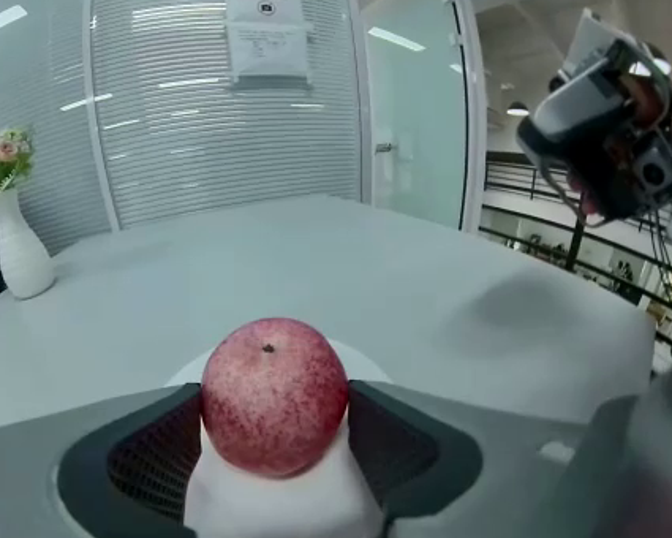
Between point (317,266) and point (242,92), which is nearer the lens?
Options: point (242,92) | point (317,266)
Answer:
point (317,266)
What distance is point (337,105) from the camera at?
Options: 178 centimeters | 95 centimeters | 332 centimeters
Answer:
95 centimeters
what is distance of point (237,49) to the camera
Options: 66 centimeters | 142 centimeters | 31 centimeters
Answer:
66 centimeters
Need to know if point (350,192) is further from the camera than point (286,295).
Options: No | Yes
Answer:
Yes
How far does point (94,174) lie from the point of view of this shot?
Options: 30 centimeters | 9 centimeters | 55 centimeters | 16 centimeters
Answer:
55 centimeters
